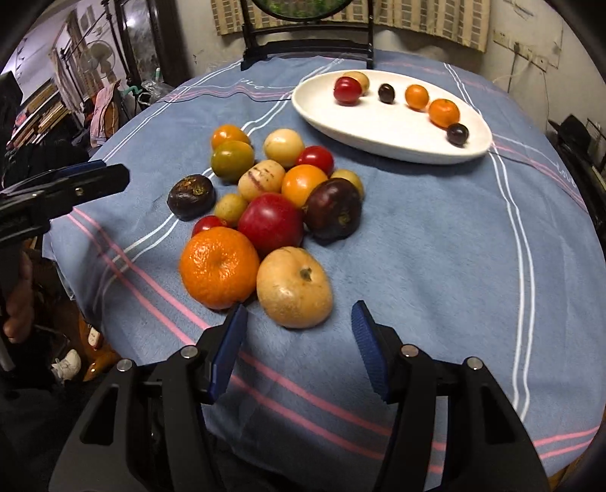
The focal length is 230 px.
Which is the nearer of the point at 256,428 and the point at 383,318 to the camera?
the point at 256,428

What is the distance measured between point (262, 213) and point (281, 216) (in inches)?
0.48

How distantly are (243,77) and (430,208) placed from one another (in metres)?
0.509

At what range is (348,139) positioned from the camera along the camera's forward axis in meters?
0.188

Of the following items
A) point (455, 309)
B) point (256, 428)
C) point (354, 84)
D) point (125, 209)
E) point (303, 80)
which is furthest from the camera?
point (303, 80)

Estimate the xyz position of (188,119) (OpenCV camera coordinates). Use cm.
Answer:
(-18.8, -21.7, 31.6)

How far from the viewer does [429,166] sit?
19.1cm

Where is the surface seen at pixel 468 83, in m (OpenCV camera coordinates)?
(0.404, -0.397, 0.339)

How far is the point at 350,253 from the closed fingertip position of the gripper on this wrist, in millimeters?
52

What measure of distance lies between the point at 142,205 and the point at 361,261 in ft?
0.740

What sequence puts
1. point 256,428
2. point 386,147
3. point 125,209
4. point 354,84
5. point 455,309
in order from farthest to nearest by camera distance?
point 354,84 → point 125,209 → point 386,147 → point 455,309 → point 256,428

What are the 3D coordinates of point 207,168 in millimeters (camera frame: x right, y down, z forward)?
(-99, -85, 225)

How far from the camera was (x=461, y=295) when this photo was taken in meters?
0.126

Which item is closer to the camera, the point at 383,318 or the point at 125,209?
the point at 383,318

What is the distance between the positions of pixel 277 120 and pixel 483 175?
260 mm

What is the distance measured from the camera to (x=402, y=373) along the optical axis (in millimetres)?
67

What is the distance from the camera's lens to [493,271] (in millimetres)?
130

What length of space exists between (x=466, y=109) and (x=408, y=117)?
0.101 meters

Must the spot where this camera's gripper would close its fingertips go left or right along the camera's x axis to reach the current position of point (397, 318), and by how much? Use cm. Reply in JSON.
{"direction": "right", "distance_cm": 5.6}

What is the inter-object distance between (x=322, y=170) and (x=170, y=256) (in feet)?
0.457

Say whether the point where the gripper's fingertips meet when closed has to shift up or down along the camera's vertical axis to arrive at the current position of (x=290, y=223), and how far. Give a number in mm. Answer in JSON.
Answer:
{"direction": "up", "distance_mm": 51}

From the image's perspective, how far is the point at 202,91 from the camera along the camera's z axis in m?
0.385

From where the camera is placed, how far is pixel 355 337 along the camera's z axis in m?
0.111

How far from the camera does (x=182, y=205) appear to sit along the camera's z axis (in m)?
0.176

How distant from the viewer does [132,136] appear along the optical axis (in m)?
0.335

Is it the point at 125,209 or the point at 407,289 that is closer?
the point at 407,289

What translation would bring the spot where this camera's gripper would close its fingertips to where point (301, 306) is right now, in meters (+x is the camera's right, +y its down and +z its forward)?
(-0.001, -0.009, -0.020)
